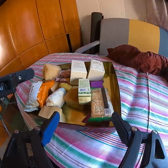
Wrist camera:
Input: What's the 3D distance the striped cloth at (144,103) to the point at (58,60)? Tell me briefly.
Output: 58.3 cm or so.
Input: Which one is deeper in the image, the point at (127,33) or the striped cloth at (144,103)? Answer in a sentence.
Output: The point at (127,33), it's more distant.
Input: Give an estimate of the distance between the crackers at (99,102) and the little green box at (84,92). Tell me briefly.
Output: Somewhere around 4.2 cm.
